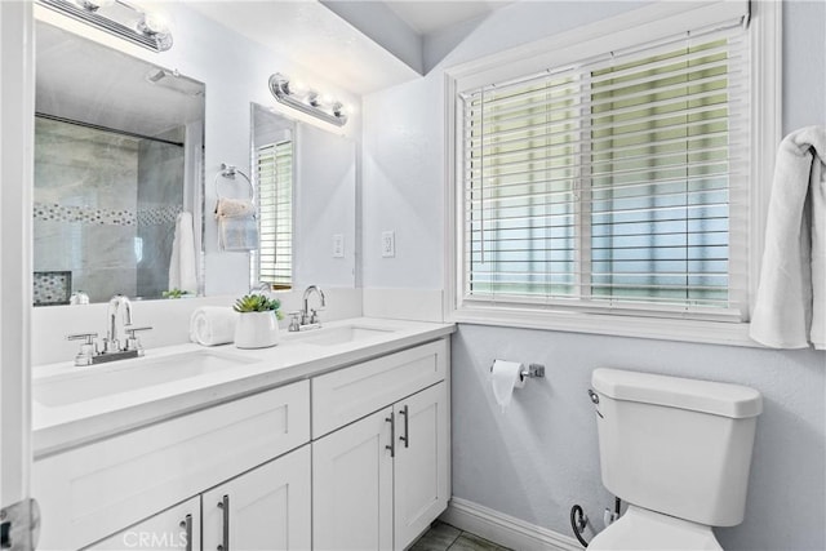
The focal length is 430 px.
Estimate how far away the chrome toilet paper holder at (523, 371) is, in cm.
172.5
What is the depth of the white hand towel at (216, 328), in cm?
142.3
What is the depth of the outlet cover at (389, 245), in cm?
213.3
